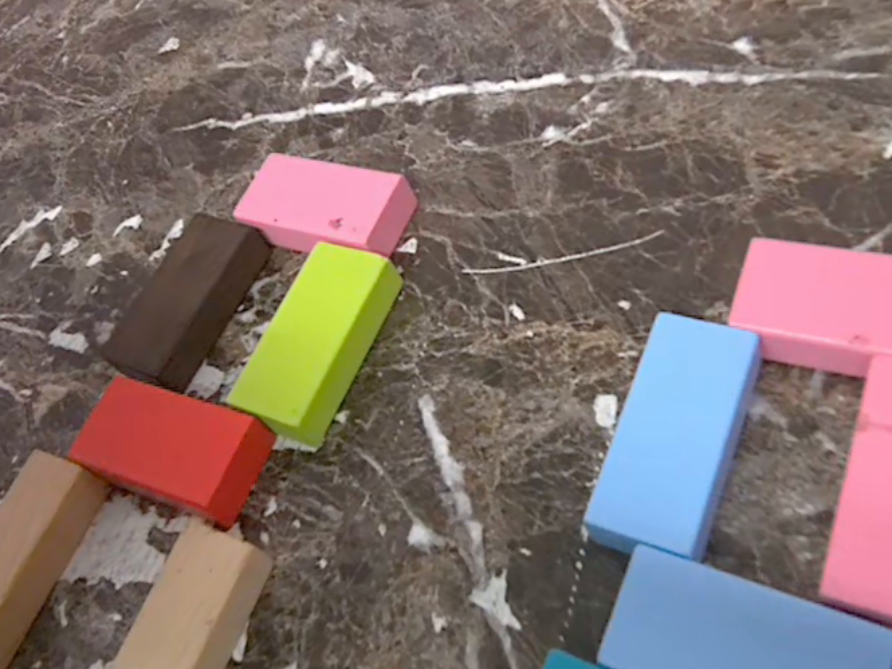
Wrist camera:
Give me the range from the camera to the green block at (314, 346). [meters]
0.284
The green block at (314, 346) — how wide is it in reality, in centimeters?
3.3
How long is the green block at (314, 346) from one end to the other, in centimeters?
6.1
